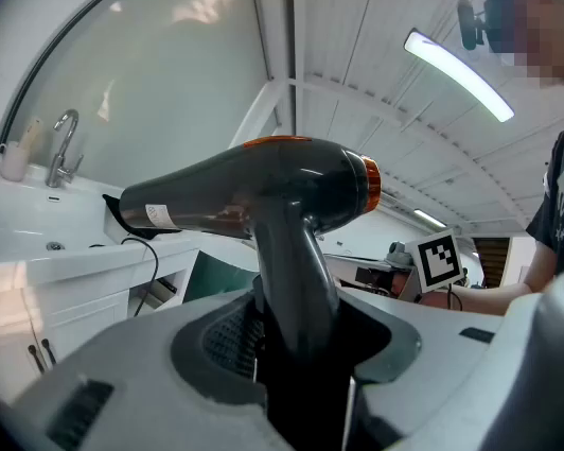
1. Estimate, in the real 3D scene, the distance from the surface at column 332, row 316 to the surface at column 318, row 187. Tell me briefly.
The distance is about 79 millimeters.
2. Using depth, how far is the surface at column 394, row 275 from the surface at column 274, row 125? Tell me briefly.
That's roughly 2709 millimeters.
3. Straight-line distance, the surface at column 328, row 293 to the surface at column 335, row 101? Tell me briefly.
approx 2511 millimeters
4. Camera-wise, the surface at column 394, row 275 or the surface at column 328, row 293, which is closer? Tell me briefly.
The surface at column 328, row 293, it seems.
